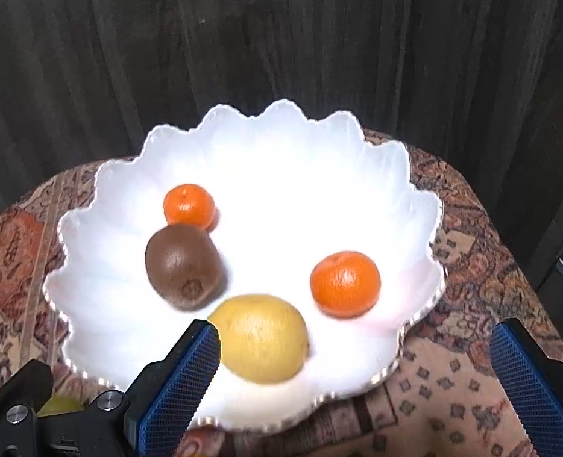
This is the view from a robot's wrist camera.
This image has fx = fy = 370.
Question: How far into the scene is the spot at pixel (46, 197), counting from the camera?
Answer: 39.4 cm

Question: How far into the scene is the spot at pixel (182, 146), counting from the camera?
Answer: 33.8 cm

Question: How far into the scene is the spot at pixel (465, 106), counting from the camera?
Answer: 42.1 cm

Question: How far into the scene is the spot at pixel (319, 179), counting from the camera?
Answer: 32.4 cm

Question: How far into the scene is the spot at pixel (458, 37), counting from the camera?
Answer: 38.7 cm

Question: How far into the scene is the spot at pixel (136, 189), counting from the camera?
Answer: 31.7 cm

